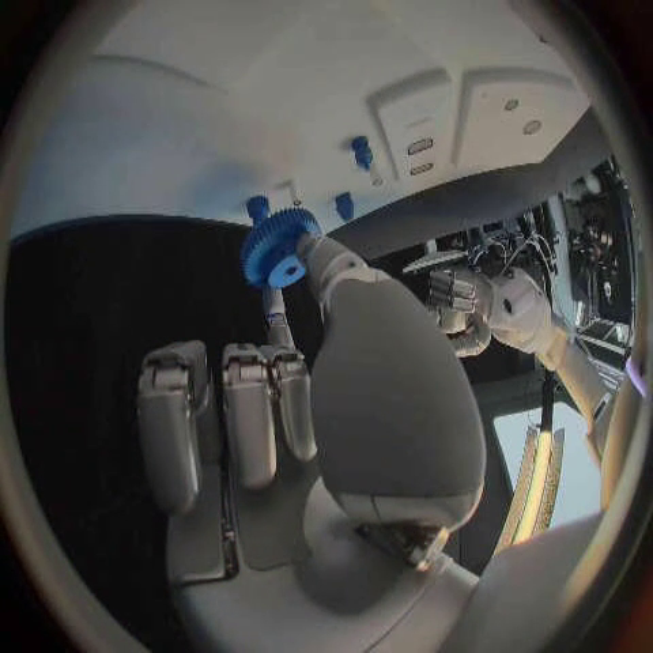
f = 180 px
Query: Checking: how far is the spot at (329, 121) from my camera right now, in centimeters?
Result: 9.1
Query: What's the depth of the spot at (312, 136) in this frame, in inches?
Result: 4.0
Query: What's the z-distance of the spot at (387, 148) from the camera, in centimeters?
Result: 12.1
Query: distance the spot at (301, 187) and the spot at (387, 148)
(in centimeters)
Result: 8.3
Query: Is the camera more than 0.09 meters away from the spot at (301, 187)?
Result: yes
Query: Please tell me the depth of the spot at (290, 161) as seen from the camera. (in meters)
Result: 0.119
